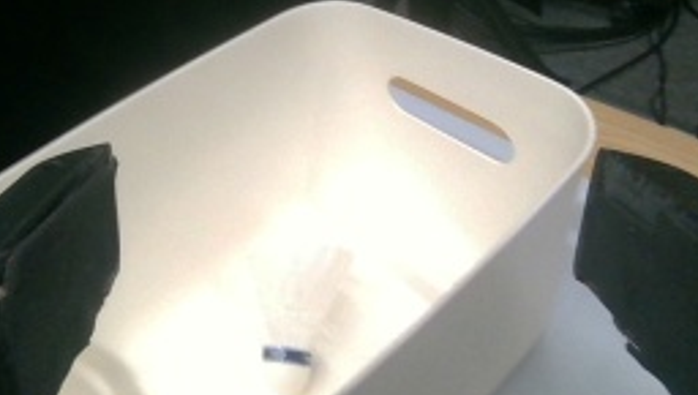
Question: Looking at this photo, would you say the dropped shuttlecock at 304,314 is nearer to the camera than point 631,107?
Answer: yes

Question: Depth to point 661,205, please. Give it in centimetres. Roughly is fine. Don't use digits.
Answer: eight centimetres

Question: At what distance from the camera does point 274,211 appear? Give it in centimetres. Roughly is fine. Don't use digits.
Answer: forty centimetres

Question: For point 557,202 and point 606,74, which is farther from the camera?
Answer: point 606,74

